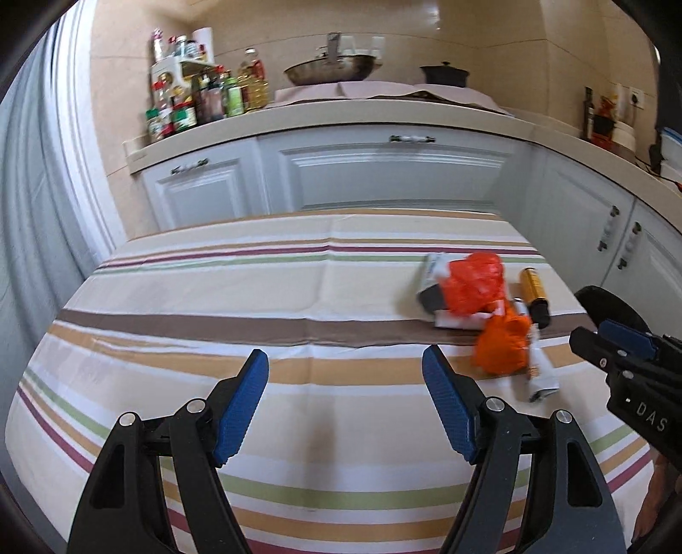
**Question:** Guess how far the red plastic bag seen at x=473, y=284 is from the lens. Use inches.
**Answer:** 7.1 inches

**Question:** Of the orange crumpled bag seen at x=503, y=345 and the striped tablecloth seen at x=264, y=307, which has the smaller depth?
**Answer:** the orange crumpled bag

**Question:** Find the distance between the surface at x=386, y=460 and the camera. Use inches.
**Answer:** 5.1 inches

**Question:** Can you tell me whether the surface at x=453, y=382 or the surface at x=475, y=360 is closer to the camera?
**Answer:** the surface at x=453, y=382

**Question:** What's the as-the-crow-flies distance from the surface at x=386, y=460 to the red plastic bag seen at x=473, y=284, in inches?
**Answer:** 5.4 inches

